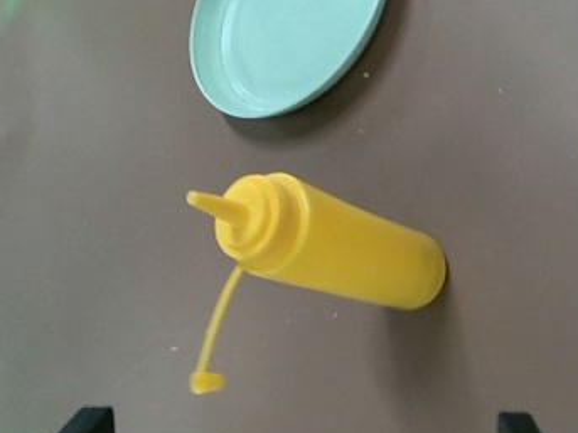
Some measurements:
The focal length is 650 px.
Point 452,280 is at a depth of 37.6 cm.
Point 112,432 is at a depth of 16.0 cm.
The image puts point 105,425 at a depth of 15.2 cm.
